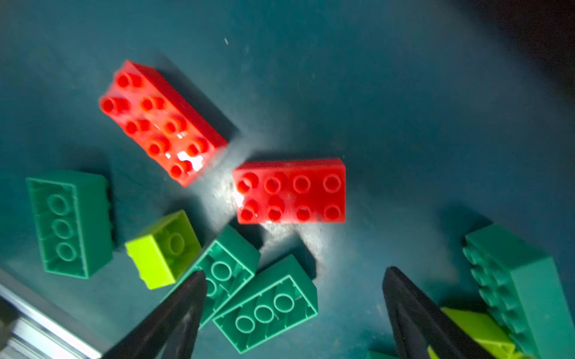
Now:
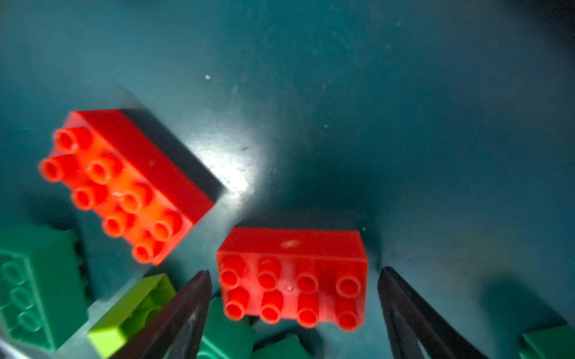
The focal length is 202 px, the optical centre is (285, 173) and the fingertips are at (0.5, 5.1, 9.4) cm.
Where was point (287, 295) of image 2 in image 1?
[287, 200]
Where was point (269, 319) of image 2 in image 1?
[274, 221]
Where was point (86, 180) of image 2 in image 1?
[135, 113]
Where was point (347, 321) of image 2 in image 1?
[332, 213]
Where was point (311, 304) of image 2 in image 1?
[305, 202]
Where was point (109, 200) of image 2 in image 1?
[152, 129]
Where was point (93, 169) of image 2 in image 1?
[142, 104]
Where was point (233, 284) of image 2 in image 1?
[246, 191]
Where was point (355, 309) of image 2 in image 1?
[338, 203]
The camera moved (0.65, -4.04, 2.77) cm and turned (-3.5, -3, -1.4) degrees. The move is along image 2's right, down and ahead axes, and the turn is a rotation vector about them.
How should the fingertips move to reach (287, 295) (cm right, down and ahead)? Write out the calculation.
Match in image 1: (287, 200)
Lens distortion: small
Corrected for the turn = (287, 200) rotated by (3.5, 3, 1.4) degrees = (297, 188)
Shift in y = 188 - 295 = -107 px
Pixels from centre = 188 - 173 = 15 px
Depth = (focal length * move down - pixels from centre * move ahead) / shift = (202 * (-4.04) - 15 * 2.77) / (-107) = (-816.08 - 41.55) / (-107) = -857.63 / (-107) = 8.0 cm
Right of the camera: about 0.1 cm
Down from the camera: about 4.5 cm
From the fingertips = (right, down, depth) - fingertips = (0.1, 4.5, 8.0) - (0.5, 5.1, 9.4) = (-0.4, -0.6, -1.4) cm
Would closing now pinch that exact spot? maybe
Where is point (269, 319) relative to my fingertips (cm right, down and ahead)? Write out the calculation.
Match in image 1: (274, 221)
Lens distortion: small
Corrected for the turn = (274, 221) rotated by (3.5, 3, 1.4) degrees = (284, 208)
Shift in y = 208 - 319 = -111 px
Pixels from centre = 208 - 173 = 35 px
Depth = (focal length * move down - pixels from centre * move ahead) / shift = (202 * (-4.04) - 35 * 2.77) / (-111) = (-816.08 - 96.95) / (-111) = -913.03 / (-111) = 8.2 cm
Right of the camera: about -0.6 cm
Down from the camera: about 5.6 cm
From the fingertips = (right, down, depth) - fingertips = (-0.6, 5.6, 8.2) - (0.5, 5.1, 9.4) = (-1.1, 0.5, -1.2) cm
Would closing now pinch that exact spot? yes
